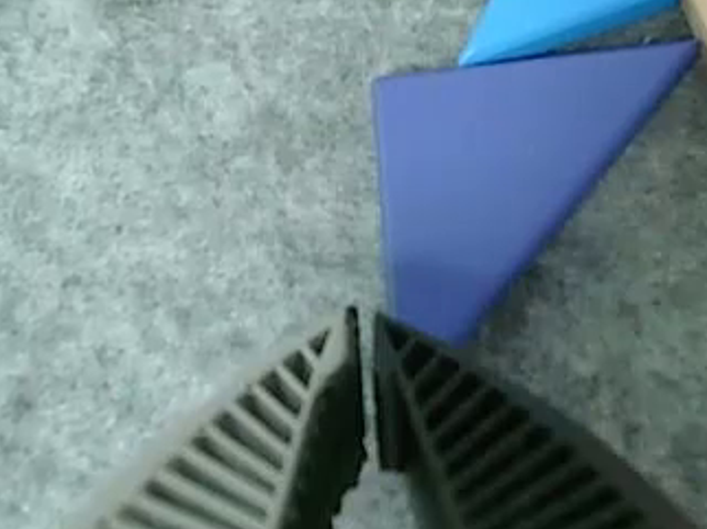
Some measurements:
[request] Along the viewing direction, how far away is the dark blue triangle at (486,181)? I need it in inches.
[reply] 5.4 in
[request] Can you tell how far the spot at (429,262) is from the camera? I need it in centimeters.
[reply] 13.6 cm
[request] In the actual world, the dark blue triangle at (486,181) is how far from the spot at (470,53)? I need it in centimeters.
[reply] 1.9 cm
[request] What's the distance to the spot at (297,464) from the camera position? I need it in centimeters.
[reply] 9.9 cm
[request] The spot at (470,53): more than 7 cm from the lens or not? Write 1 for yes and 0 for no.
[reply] 1
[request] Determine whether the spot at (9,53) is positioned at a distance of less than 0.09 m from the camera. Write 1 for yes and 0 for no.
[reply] 0
